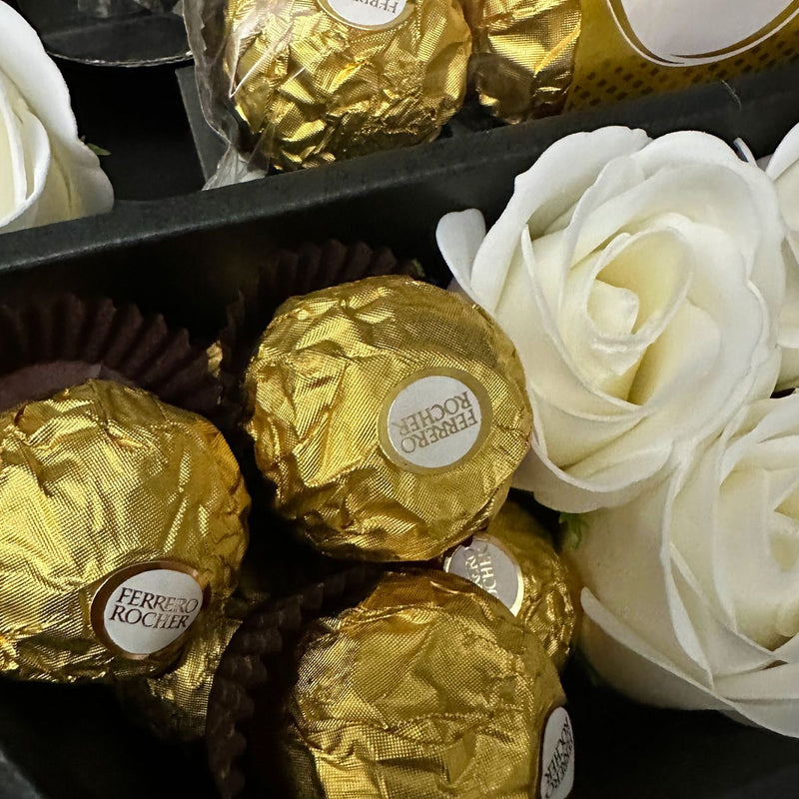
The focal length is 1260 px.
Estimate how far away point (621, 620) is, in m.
0.150
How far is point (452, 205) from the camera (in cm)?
15.7
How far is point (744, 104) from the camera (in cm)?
16.2
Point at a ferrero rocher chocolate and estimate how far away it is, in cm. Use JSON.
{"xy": [388, 417], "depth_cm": 12.9}
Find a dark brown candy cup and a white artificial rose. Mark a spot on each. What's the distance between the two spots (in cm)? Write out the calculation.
Dark brown candy cup: pixel (298, 283), depth ≈ 15.0 cm
White artificial rose: pixel (629, 304), depth ≈ 14.0 cm
Offset in the image plane ≈ 3.8 cm
Depth offset = 15.0 - 14.0 = 1.0 cm
Total distance = sqrt(offset in the image plane^2 + depth offset^2) = sqrt(3.8^2 + 1.0^2) = 3.9 cm
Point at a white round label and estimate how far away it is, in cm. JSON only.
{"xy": [148, 609], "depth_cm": 12.5}
